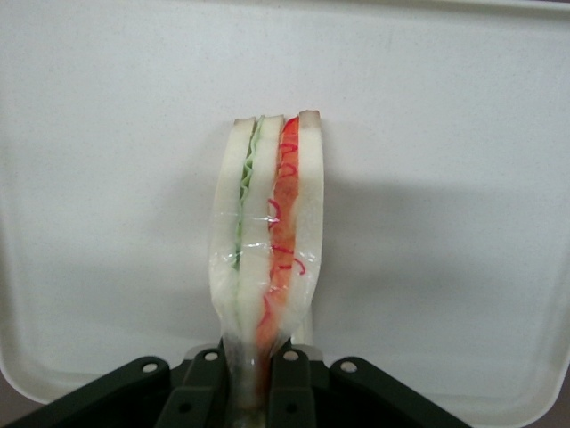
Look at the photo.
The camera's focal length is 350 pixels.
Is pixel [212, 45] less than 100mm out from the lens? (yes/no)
no
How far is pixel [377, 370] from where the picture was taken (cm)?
10.9
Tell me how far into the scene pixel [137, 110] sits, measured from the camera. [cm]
19.5
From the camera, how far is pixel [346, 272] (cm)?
22.1
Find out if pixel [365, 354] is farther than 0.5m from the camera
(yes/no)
no
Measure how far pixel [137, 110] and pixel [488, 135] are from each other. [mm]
201
